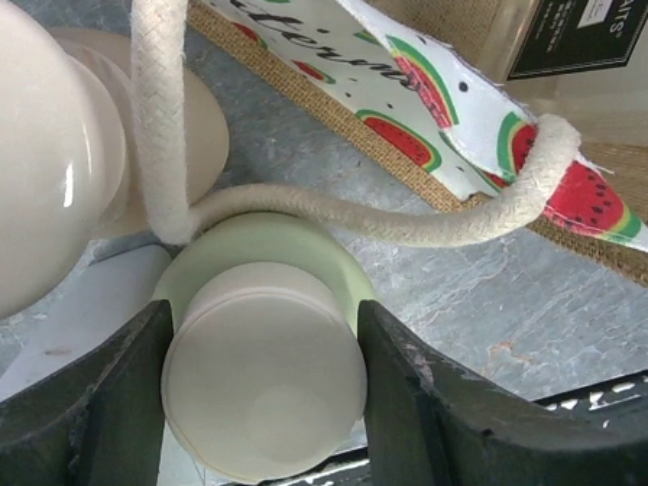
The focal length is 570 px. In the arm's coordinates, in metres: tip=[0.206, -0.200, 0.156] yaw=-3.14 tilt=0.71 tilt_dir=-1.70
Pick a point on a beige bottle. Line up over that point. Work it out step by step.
Beige bottle: at (261, 372)
Going straight down, the gripper lands at: (264, 313)
Error right in the image ~ -0.004 m
Error up in the image ~ -0.005 m
Image right, in the arm's axes = (cos(yaw), sin(yaw)) = (cos(-3.14), sin(-3.14)) = (-1.000, -0.002)
Image up, in the arm's axes = (-sin(yaw), cos(yaw)) = (0.002, -1.000)
Move = error right * image right + error up * image up = -0.004 * (-1.000, -0.002) + (-0.005) * (0.002, -1.000) = (0.004, 0.005) m
Goal = tip + move = (0.206, -0.200) + (0.004, 0.005) = (0.210, -0.195) m
Distance to move = sqrt(0.004**2 + 0.005**2) = 0.006 m
Lined up already (within 0.02 m)? 0.006 < 0.02, so yes
